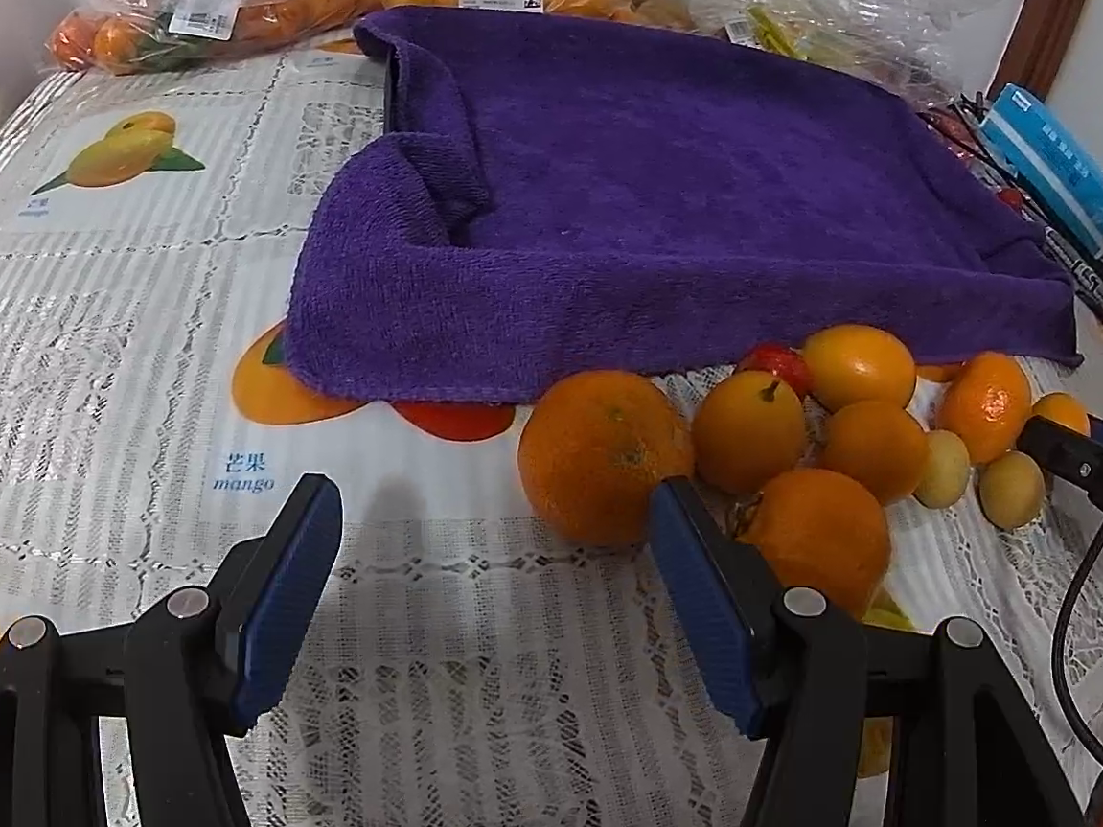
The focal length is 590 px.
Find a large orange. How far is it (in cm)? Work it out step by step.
Location: (603, 437)
Edges: (549, 524), (654, 385)
Span in pixels = √((654 - 549)² + (524 - 385)²) = 174 px
Physical span ≈ 4.0 cm
Distance = focal length × physical span / span in pixels = 590 × 4.0 / 174 = 13.6 cm
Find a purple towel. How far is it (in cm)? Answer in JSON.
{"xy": [577, 195], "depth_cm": 22.9}
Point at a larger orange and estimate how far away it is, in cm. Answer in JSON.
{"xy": [853, 363], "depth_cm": 16.1}
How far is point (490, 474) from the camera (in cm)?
15.0
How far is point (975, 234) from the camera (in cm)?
24.7
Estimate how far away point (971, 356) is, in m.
0.20
